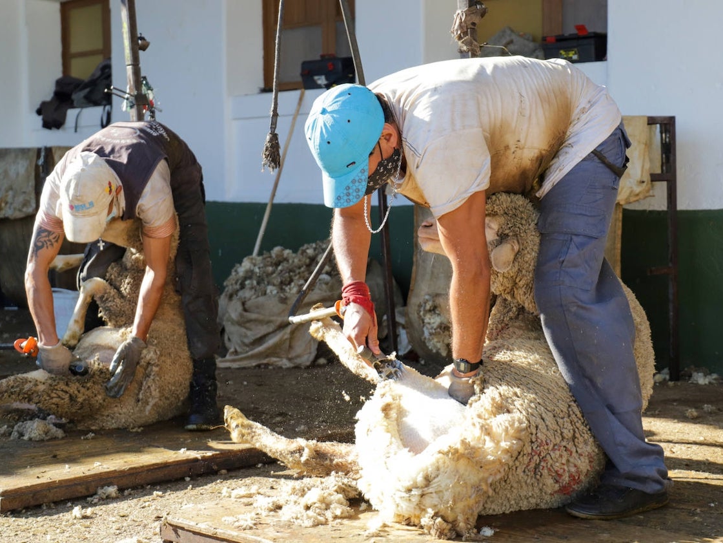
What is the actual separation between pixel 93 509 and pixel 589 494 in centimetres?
174

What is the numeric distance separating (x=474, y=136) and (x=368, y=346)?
733 millimetres

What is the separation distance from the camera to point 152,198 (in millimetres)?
3832

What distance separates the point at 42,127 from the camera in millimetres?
9152

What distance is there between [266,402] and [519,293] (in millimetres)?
2231

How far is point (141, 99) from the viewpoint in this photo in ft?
15.8

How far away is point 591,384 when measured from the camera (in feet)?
9.06

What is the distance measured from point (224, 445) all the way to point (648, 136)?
2.89m

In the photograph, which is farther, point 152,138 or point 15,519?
point 152,138

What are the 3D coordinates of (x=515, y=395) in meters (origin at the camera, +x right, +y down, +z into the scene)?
(0.45, 0.37, 2.62)

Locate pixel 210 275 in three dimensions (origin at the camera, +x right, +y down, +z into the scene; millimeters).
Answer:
(-718, 20, 4207)

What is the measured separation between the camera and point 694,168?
16.8 feet

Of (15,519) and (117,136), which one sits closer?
(15,519)

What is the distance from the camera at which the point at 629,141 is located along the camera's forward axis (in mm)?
3006

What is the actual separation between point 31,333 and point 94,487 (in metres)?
4.16

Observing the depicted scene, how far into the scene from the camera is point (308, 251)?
20.8 feet

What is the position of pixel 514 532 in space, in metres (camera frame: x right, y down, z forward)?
(0.44, 0.74, 2.53)

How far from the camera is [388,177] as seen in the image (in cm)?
266

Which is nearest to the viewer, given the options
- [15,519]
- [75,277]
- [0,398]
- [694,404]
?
[15,519]

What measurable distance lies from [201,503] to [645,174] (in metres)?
3.15

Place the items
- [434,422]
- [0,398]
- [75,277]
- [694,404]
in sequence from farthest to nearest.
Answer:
[75,277], [694,404], [0,398], [434,422]

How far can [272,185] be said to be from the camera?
711 cm

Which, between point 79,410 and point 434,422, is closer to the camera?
point 434,422
